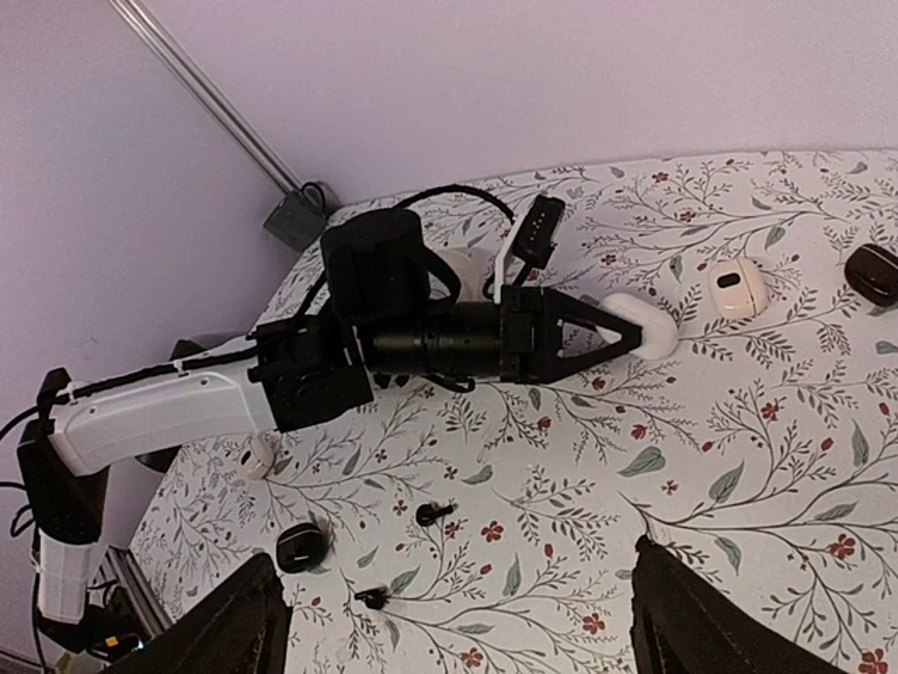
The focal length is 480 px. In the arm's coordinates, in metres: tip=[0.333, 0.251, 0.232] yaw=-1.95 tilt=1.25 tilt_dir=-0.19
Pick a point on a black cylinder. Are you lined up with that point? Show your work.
Black cylinder: at (456, 343)
Going straight down, the gripper lands at: (643, 638)
Error right in the picture ≈ -0.067 m
Error up in the picture ≈ 0.197 m
Picture right, in the arm's axes = (cos(yaw), sin(yaw)) = (cos(-1.95), sin(-1.95)) = (-0.370, -0.929)
Picture up, in the arm's axes = (-sin(yaw), cos(yaw)) = (0.929, -0.370)
Move = error right · picture right + error up · picture up = -0.067 · (-0.370, -0.929) + 0.197 · (0.929, -0.370) = (0.208, -0.011) m
New position = tip + move = (0.333, 0.251) + (0.208, -0.011) = (0.541, 0.240) m
Distance to move = √(0.208² + (-0.011)²) = 0.208 m
Lined up (within 0.02 m)? 0.208 ≥ 0.02, so no
